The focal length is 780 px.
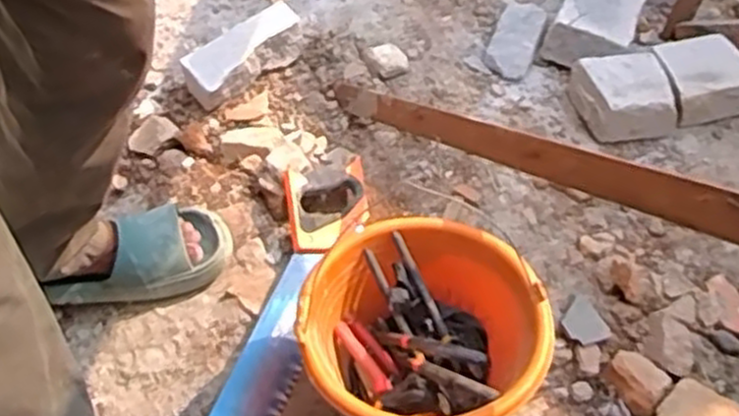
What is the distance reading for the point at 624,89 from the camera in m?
1.202

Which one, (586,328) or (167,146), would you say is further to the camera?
(167,146)

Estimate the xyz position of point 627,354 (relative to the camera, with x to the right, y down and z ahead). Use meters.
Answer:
(0.302, 0.170, 0.957)

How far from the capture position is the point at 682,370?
963 millimetres

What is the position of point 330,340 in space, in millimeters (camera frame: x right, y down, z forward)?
(-45, 144, 879)

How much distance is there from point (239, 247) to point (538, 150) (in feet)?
1.409

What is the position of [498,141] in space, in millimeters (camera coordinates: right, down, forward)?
(142, -77, 879)

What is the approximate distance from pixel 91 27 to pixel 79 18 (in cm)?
1.4

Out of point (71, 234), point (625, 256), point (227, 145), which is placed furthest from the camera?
point (227, 145)

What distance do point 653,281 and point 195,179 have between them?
0.654 m

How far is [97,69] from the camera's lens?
2.226 ft

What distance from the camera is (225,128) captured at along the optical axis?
120.9 centimetres

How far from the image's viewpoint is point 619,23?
1.339 m

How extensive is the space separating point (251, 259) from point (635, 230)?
0.531m

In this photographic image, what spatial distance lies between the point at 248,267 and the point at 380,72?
1.406 feet

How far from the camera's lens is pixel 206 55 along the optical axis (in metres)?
1.201

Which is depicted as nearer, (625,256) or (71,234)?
(71,234)

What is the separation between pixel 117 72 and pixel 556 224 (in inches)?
25.89

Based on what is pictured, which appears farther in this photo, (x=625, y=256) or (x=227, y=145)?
(x=227, y=145)

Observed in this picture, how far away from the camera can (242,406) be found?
91.8 centimetres

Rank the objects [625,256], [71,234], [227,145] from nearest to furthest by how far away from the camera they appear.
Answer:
[71,234] < [625,256] < [227,145]

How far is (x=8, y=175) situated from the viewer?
2.690 feet

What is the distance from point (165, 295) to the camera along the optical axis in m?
1.017
